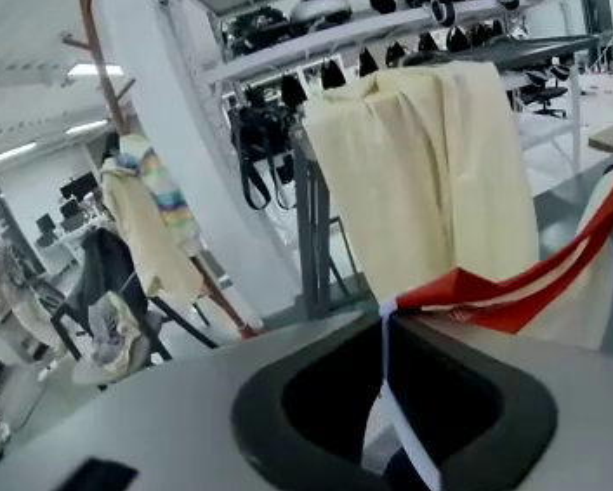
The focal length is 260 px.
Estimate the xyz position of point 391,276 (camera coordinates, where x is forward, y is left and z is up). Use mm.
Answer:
(426, -137, -55)

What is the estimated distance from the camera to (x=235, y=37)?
3.021ft

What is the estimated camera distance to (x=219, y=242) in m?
1.204

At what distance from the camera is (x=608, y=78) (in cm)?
169.6

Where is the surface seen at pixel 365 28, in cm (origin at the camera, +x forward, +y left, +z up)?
(80.5, -19.1, 86.2)

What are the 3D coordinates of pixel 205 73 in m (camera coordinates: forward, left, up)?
(0.931, 0.446, 0.657)

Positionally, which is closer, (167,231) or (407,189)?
(407,189)

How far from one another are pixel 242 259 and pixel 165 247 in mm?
465

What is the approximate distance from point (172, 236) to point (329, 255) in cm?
57.5

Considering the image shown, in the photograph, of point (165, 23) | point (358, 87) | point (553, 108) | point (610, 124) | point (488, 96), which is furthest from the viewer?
point (553, 108)

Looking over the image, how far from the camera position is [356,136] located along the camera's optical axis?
0.322 m

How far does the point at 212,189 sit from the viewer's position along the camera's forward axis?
1080 millimetres

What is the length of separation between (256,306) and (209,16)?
5.377ft

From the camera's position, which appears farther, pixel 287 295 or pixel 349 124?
pixel 287 295

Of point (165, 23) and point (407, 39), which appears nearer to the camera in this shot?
point (165, 23)

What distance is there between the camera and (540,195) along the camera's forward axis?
1.162 metres

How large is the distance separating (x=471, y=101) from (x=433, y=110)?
0.204 feet

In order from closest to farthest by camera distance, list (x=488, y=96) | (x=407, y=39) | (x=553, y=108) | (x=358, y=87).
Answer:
(x=488, y=96)
(x=358, y=87)
(x=407, y=39)
(x=553, y=108)

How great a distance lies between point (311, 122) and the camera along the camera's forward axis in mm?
321

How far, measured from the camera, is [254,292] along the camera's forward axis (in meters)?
1.345

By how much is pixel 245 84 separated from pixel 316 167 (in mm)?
1455

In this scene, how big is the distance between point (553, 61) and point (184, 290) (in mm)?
2007

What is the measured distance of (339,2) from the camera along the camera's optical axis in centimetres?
82.5
